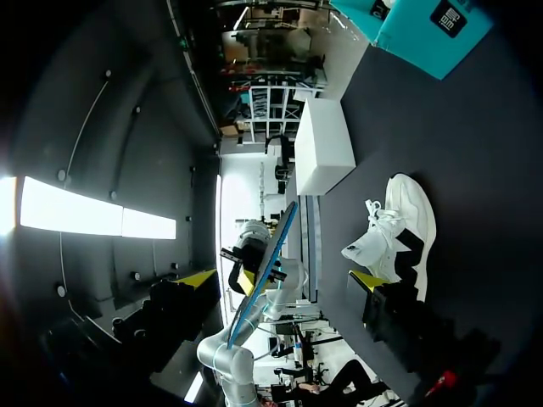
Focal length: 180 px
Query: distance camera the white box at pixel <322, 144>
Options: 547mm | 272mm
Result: 547mm
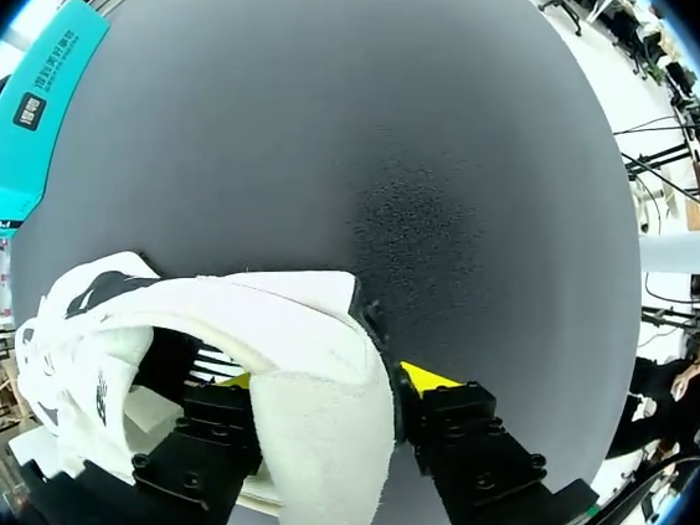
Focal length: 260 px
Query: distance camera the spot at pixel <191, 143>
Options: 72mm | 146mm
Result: 146mm
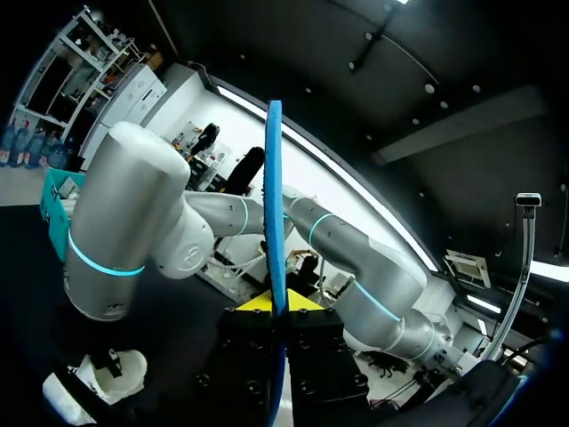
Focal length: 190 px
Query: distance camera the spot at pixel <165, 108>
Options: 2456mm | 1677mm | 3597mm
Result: 2456mm
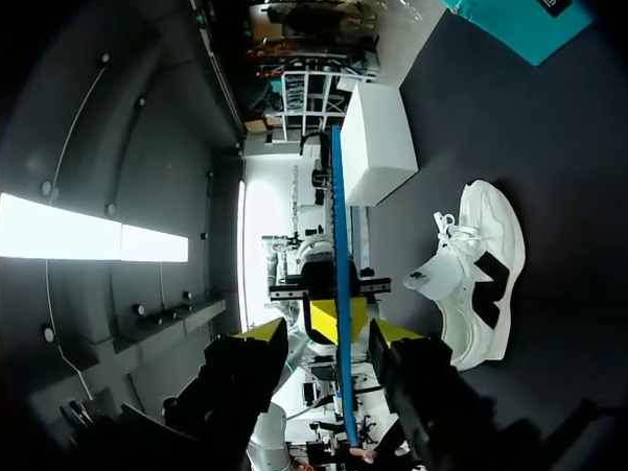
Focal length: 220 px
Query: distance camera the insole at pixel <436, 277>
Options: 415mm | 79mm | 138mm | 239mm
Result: 239mm
